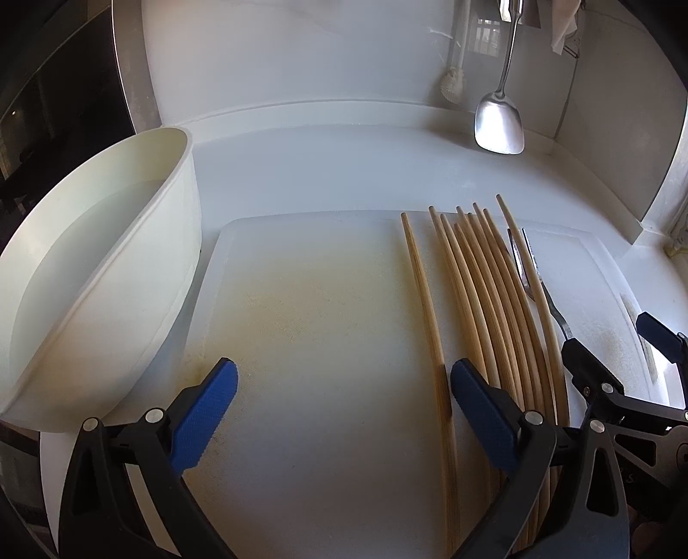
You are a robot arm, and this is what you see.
farther item, point (408, 498) vs point (423, 402):
Point (423, 402)
distance between point (383, 262) and point (417, 424):
9.5 cm
camera distance difference point (373, 270) vs point (430, 328):
2.5 cm
nearest pick (point (380, 328), point (383, 262)):
Point (380, 328)
depth of point (417, 424):
10.2 cm
point (408, 498)–point (430, 328) distance:
8.4 cm
